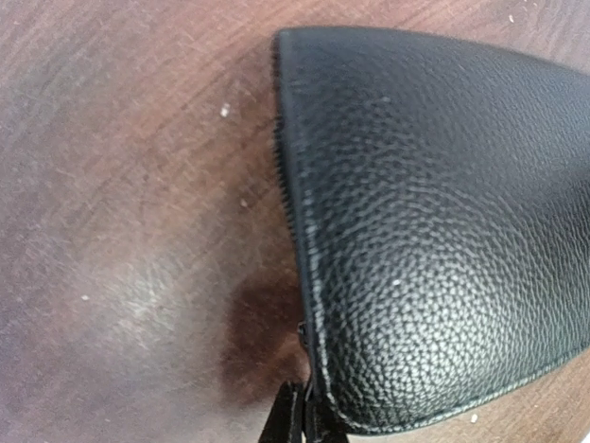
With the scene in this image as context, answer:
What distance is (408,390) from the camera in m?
0.07

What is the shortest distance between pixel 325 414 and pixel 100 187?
9.3cm

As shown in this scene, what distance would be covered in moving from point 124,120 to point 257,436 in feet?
0.39

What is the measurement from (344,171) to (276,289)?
0.04m

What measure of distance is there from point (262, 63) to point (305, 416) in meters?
0.10

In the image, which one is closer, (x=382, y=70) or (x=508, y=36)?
(x=382, y=70)

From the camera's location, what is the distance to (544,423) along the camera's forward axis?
0.12 metres

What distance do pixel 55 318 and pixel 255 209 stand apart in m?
0.08

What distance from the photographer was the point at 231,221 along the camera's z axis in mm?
93

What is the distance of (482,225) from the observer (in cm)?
7.7

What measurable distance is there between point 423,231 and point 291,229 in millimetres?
38

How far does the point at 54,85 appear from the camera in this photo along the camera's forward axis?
82 millimetres

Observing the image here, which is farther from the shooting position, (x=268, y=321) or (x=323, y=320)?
(x=268, y=321)

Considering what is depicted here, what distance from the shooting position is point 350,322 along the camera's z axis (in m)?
0.07

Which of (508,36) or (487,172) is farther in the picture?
(508,36)

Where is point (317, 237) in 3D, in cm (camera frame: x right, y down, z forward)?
(0.5, 0.4, 7.2)

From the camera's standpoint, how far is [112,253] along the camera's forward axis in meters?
0.09

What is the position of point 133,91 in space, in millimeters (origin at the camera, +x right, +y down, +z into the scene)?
(-51, -41, 87)

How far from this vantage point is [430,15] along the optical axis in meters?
0.10

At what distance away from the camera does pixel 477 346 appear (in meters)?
0.07

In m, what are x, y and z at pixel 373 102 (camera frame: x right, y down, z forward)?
(0.020, -0.031, 0.078)
